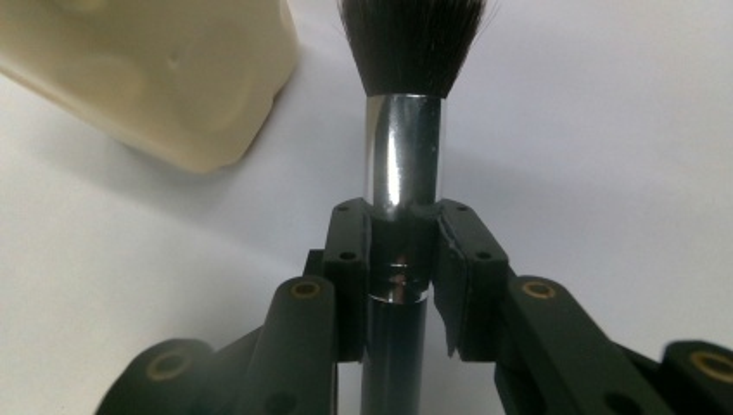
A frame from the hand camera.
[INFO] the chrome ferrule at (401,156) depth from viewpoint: 78 millimetres.
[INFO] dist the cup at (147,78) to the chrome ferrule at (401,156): 73 millimetres.
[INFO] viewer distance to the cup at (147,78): 99 millimetres.
